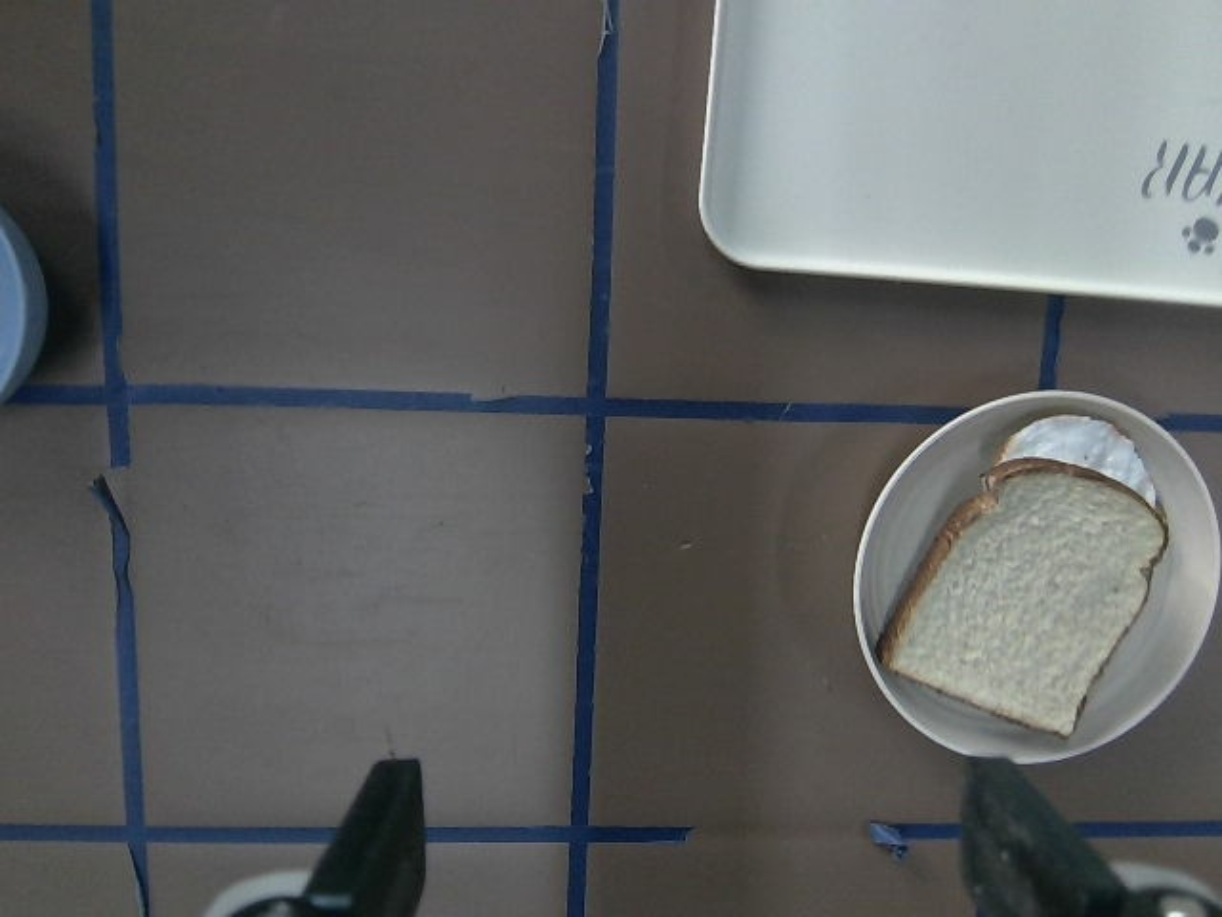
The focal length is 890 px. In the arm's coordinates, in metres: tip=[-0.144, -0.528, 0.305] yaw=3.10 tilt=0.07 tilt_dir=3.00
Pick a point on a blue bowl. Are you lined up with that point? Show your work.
Blue bowl: pixel (23, 291)
Going straight down, the gripper lands at: (603, 502)
Error right in the picture ≈ -0.252 m
Error up in the picture ≈ 0.112 m
Picture right, in the arm's axes = (cos(yaw), sin(yaw)) = (cos(3.10), sin(3.10)) = (-0.999, 0.042)
Picture up, in the arm's axes = (-sin(yaw), cos(yaw)) = (-0.042, -0.999)
Move = error right × picture right + error up × picture up = -0.252 × (-0.999, 0.042) + 0.112 × (-0.042, -0.999) = (0.247, -0.122) m
Target = tip + move = (-0.144, -0.528) + (0.247, -0.122) = (0.103, -0.650) m
Length of the move = √(0.247² + (-0.122)²) = 0.275 m
Lined up (within 0.02 m)? 0.275 ≥ 0.02, so no
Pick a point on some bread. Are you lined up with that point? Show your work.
Bread: pixel (1028, 587)
Going straight down, the gripper lands at: (603, 502)
Error right in the picture ≈ 0.213 m
Error up in the picture ≈ -0.046 m
Picture right, in the arm's axes = (cos(yaw), sin(yaw)) = (cos(3.10), sin(3.10)) = (-0.999, 0.042)
Picture up, in the arm's axes = (-sin(yaw), cos(yaw)) = (-0.042, -0.999)
Move = error right × picture right + error up × picture up = 0.213 × (-0.999, 0.042) + (-0.046) × (-0.042, -0.999) = (-0.211, 0.055) m
Target = tip + move = (-0.144, -0.528) + (-0.211, 0.055) = (-0.355, -0.473) m
Length of the move = √((-0.211)² + 0.055²) = 0.218 m
Lined up (within 0.02 m)? 0.218 ≥ 0.02, so no
